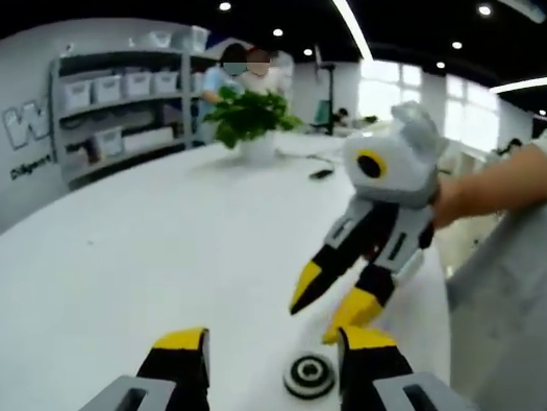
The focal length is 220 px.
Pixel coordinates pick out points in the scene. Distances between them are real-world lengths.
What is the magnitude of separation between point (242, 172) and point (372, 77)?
5.12 m

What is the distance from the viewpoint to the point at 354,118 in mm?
4468

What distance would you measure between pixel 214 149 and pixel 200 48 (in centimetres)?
203.8

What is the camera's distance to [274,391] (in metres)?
0.14

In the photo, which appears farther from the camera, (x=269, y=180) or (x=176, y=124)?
(x=176, y=124)

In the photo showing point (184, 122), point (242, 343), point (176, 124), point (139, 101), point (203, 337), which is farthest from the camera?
point (176, 124)

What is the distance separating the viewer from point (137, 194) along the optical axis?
56.9 centimetres

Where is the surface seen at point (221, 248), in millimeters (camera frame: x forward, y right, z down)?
(331, -80, 66)

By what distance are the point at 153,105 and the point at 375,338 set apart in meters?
3.11

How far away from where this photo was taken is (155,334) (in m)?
0.18

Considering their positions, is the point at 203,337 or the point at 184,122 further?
the point at 184,122

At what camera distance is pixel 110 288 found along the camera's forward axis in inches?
9.14

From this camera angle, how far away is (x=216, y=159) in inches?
36.99

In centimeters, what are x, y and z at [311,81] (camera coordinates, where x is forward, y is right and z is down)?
(467.8, 89.5, -297.0)

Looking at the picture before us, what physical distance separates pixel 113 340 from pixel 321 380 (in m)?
0.22

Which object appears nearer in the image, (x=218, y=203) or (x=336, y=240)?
(x=336, y=240)

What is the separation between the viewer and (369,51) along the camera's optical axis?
11.843 ft

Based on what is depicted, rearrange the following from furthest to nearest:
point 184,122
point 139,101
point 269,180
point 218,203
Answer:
point 184,122, point 139,101, point 269,180, point 218,203

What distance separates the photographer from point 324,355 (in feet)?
0.56

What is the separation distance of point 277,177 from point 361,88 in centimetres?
504.7

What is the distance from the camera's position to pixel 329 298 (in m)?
0.24

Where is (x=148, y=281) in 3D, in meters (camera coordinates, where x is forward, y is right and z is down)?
(0.255, -0.171, 0.100)

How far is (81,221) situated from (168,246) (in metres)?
0.34
